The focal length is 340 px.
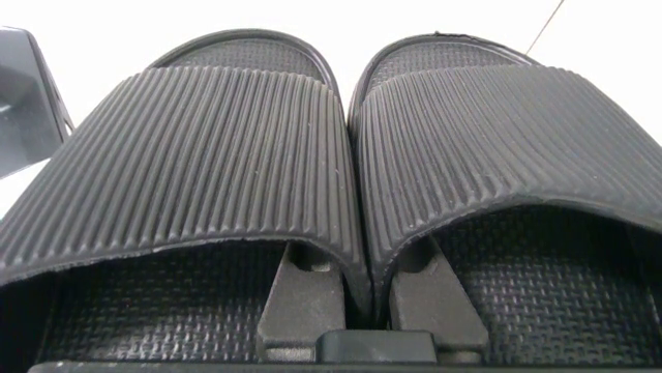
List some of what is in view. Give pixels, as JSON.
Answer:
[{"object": "black slippers", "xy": [238, 155]}]

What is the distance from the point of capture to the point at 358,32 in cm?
40.0
